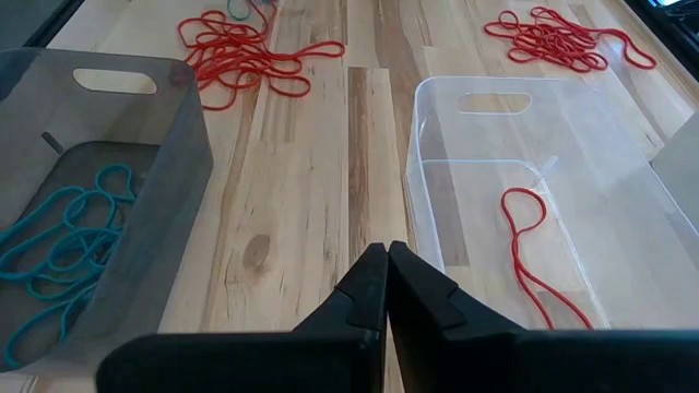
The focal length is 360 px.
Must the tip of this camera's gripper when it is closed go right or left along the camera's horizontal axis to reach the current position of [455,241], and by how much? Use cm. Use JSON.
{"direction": "right", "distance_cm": 6.4}

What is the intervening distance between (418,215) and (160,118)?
21.6cm

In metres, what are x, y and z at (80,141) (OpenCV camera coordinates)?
(-0.227, -0.046, 0.288)

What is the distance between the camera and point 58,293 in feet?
0.727

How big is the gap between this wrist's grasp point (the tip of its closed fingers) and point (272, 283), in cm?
15.0

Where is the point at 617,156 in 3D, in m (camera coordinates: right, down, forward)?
(0.245, -0.038, 0.330)

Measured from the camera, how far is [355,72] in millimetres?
374

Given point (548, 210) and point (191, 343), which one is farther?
point (548, 210)

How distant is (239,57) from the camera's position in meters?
0.371

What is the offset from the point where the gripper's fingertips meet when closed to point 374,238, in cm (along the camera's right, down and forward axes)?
(0.3, 1.2, 15.4)

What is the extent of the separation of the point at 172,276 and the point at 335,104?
8.17 inches

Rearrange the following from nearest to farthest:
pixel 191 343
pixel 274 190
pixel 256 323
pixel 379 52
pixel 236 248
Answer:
pixel 191 343 → pixel 256 323 → pixel 236 248 → pixel 274 190 → pixel 379 52

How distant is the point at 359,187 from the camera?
11.36 inches

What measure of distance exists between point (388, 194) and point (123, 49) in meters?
0.323

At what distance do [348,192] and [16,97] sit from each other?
0.788 ft

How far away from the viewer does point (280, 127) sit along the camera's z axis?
0.321 m

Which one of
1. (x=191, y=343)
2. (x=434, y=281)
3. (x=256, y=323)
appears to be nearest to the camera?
(x=191, y=343)

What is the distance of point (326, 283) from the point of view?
240 mm

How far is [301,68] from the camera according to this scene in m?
0.372

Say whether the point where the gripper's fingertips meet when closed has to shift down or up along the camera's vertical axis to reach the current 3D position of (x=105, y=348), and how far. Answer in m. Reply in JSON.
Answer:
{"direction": "down", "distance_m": 0.053}

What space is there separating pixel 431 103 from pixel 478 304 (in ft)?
0.705

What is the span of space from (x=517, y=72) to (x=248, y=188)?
31.9cm

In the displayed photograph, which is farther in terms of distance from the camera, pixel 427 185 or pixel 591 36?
pixel 591 36

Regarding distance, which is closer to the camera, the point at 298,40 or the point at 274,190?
the point at 274,190

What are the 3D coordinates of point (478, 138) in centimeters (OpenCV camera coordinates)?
(11.4, -5.5, 33.1)

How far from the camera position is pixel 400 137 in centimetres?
32.4

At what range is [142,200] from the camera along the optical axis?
180 mm
